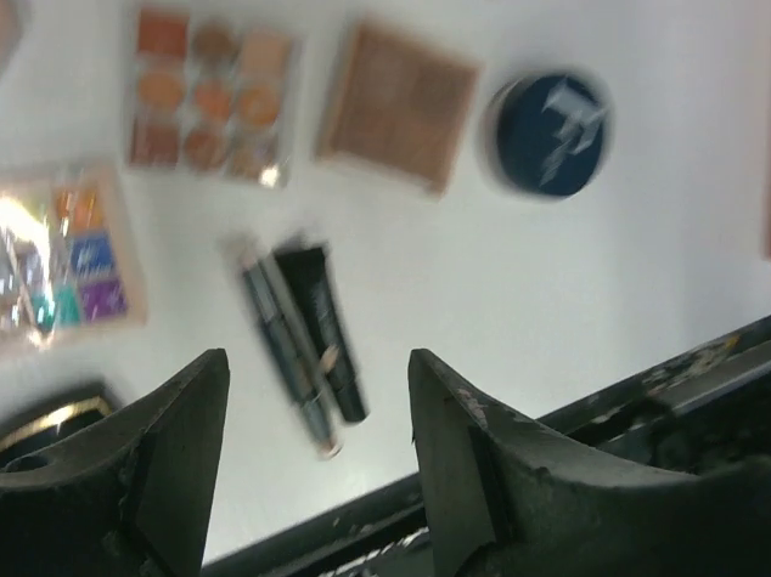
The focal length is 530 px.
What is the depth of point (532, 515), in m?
0.06
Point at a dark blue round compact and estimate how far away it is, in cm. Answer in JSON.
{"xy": [546, 146], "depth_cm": 26.3}
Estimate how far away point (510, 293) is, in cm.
30.9
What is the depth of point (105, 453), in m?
0.08
